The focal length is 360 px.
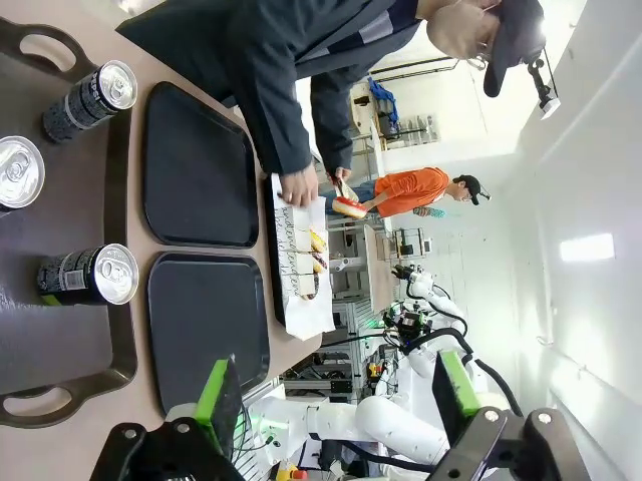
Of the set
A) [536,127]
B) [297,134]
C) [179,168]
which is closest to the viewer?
[179,168]

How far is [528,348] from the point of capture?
4.354 meters

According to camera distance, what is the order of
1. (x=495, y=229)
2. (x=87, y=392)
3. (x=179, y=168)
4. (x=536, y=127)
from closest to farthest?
(x=87, y=392), (x=179, y=168), (x=536, y=127), (x=495, y=229)

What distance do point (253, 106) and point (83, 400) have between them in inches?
19.90

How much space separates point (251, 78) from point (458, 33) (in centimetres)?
38.3

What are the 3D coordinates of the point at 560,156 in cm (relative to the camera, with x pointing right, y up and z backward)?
(267.9, 99.3, -338.2)

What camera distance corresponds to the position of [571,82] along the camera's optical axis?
2847 millimetres

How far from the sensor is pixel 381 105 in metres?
4.155

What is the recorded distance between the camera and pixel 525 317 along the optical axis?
436.7cm

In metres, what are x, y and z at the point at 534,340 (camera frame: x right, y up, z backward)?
(2.833, -1.259, -4.157)

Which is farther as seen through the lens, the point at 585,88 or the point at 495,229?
the point at 495,229

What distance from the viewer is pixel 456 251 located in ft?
15.175

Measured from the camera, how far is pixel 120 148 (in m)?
0.417

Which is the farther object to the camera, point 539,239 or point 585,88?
point 539,239

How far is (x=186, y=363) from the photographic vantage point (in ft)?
1.697

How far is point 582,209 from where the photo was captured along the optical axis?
3064 millimetres

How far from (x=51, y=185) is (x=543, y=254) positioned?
4.770 m

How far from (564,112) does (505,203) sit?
162.2cm

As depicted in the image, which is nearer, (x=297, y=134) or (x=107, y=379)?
(x=107, y=379)

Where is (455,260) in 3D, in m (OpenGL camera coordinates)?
(1.801, -0.194, -4.633)

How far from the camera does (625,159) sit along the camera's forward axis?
7.459 ft

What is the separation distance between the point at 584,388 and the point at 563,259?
1477 mm

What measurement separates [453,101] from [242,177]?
4.352m
